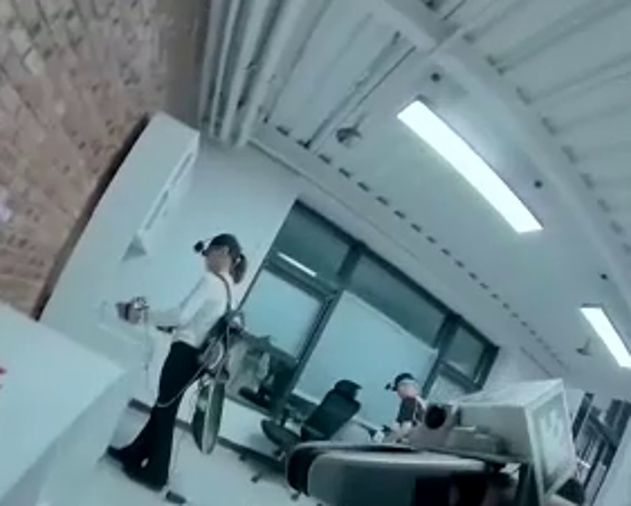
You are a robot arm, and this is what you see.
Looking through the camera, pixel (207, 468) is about 2.308 m away.
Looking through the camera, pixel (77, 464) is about 1.388 m away.
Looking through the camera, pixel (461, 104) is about 2.286 m away.
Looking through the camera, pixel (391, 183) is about 3.549 m away.
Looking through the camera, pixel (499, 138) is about 2.354 m away.
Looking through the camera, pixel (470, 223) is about 3.442 m away.
